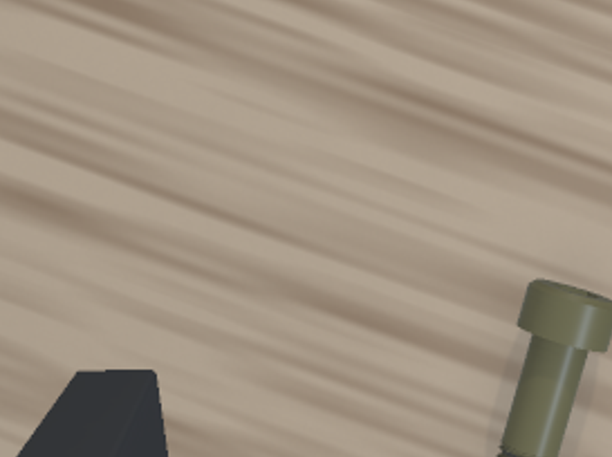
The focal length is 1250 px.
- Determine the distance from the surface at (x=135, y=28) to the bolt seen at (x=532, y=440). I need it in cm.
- 9.7 cm.
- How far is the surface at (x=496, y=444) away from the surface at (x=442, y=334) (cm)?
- 2.1 cm.
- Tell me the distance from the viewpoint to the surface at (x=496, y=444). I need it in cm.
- 21.2 cm.
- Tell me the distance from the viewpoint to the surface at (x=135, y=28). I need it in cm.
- 22.1 cm.
